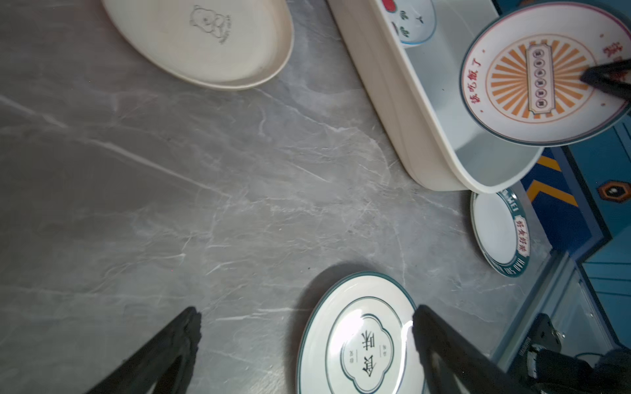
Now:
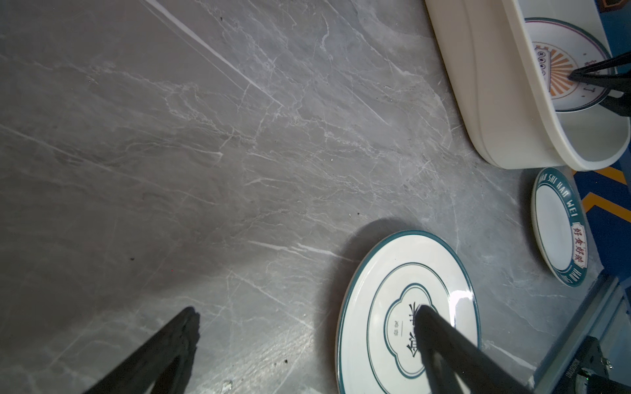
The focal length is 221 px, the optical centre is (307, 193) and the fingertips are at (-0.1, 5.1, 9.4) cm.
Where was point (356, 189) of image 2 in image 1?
[304, 248]
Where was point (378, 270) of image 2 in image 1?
[330, 313]
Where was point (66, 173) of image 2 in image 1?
[62, 308]
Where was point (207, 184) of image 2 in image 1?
[175, 283]
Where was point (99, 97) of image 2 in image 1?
[78, 240]
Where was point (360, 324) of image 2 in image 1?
[318, 362]
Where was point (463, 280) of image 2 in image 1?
[409, 304]
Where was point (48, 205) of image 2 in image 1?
[53, 337]
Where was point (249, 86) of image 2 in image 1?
[200, 189]
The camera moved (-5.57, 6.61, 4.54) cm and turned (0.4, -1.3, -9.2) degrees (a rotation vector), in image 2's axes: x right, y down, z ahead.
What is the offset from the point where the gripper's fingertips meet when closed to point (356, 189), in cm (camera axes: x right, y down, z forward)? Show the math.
Match in image 1: (304, 248)
Lens distortion: small, but non-square pixels can throw off triangulation
Depth ~ 22.0 cm
Right of the camera = (x - centre x) * depth / focal length = (356 - 307) * 22.0 / 221 = 4.9 cm
Down from the camera = (y - centre y) * depth / focal length = (189 - 193) * 22.0 / 221 = -0.4 cm
Offset = (right, down, depth) - fingertips = (4.9, -0.4, 22.0) - (-0.1, 5.1, 9.4) = (5.0, -5.5, 12.6) cm
Between the fingers? no
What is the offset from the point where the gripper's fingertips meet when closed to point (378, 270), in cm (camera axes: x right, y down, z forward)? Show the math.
Match in image 1: (330, 313)
Lens distortion: small
Without the rotation = (330, 313) rotated by (-0.4, 1.3, 9.2) degrees = (315, 318)
Disparity in x = 315 - 378 = -63 px
Pixels from centre = 315 - 307 = 8 px
Depth = (focal length * move right - pixels from centre * move ahead) / disparity = (221 * (-5.57) - 8 * 4.54) / (-63) = (-1230.97 - 36.32) / (-63) = -1267.29 / (-63) = 20.1 cm
Right of the camera ~ 6.5 cm
Down from the camera ~ 6.6 cm
Offset = (right, down, depth) - fingertips = (6.5, 6.6, 20.1) - (-0.1, 5.1, 9.4) = (6.6, 1.5, 10.7) cm
Between the fingers? no
